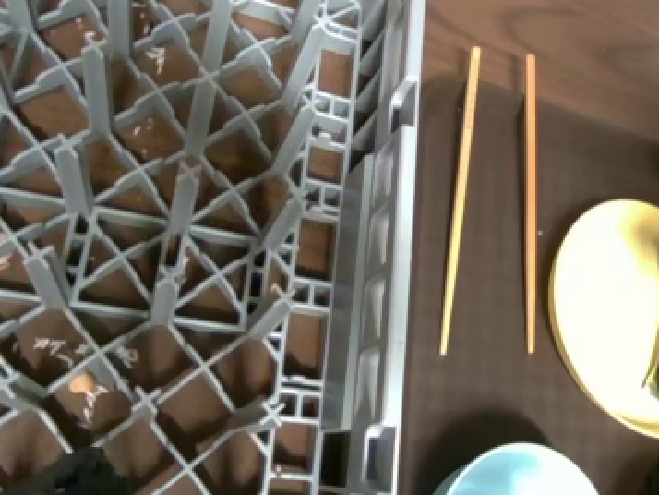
Query: Is the point at x=573, y=111 further away from the camera than the point at x=599, y=468? Reply YES or NO.
Result: YES.
Query: Work out how far the point at x=501, y=457 is from the camera's viewpoint.
Result: 33.8 centimeters.
Query: At what distance from the camera does the point at x=469, y=124 appear?
Result: 45.3 centimeters.
